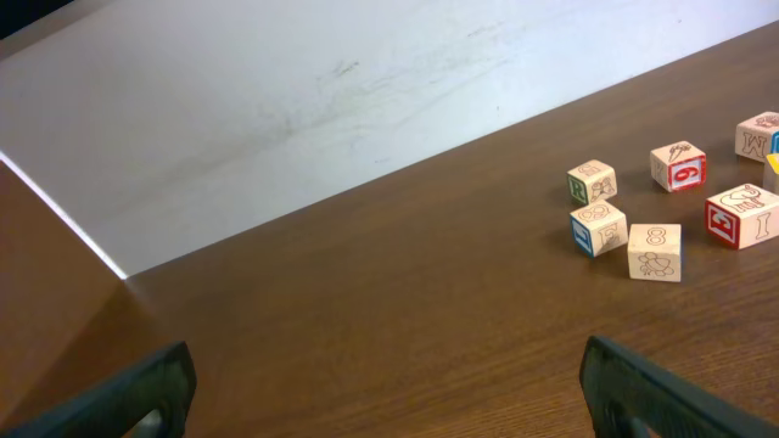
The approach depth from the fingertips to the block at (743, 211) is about 0.171 m.
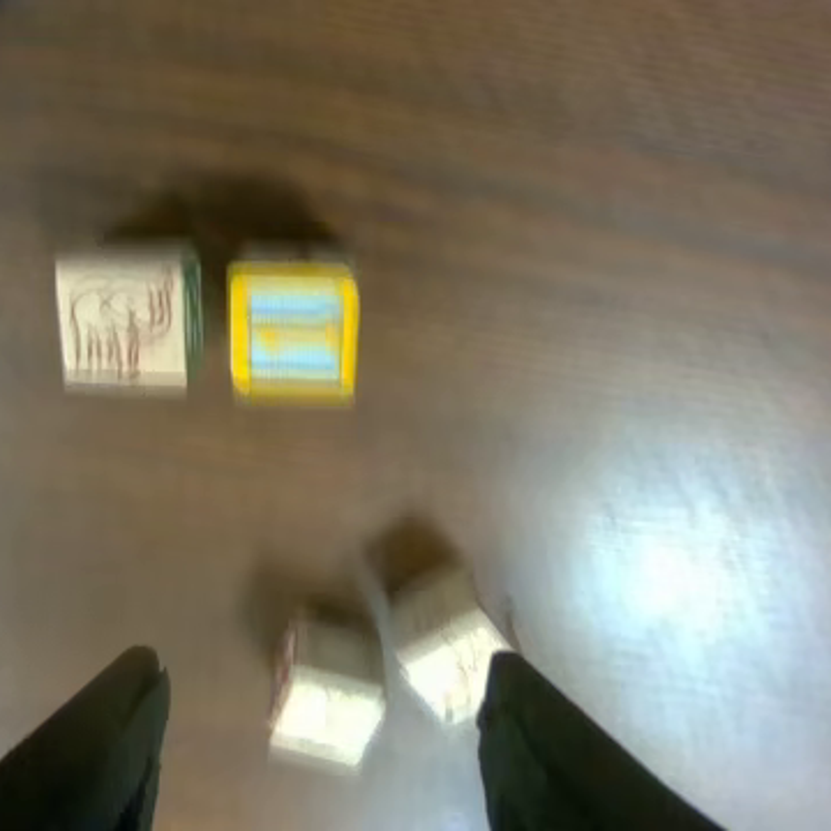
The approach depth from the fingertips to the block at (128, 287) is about 0.101 m.
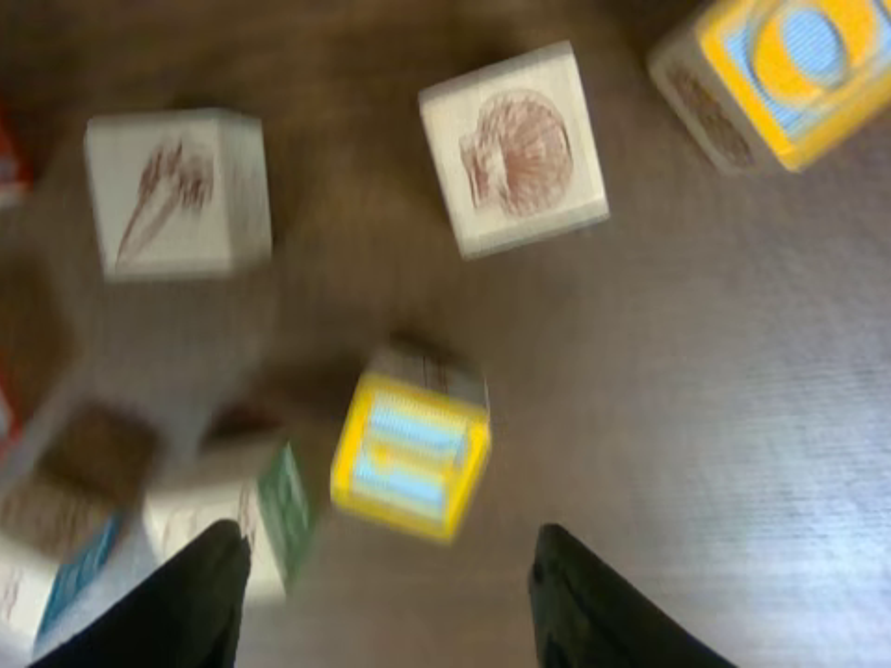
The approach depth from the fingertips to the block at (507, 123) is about 0.048 m.
